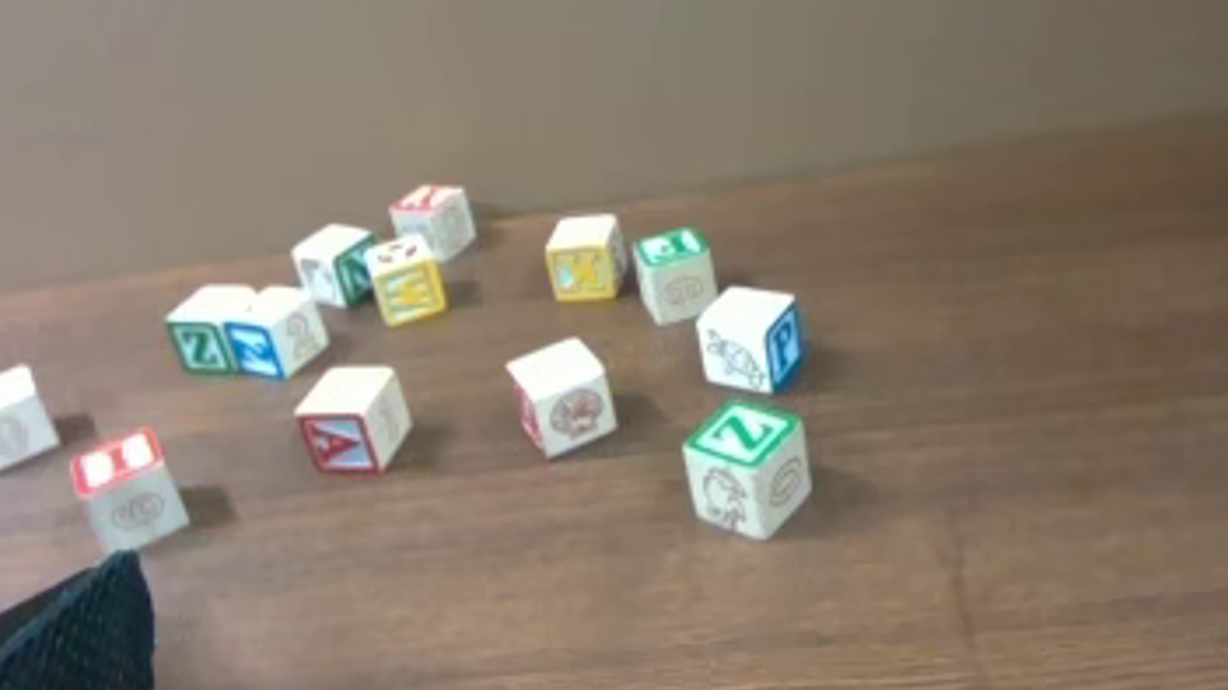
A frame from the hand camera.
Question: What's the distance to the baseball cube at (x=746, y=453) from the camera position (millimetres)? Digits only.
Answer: 370

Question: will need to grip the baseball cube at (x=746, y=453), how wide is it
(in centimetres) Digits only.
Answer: 3.8

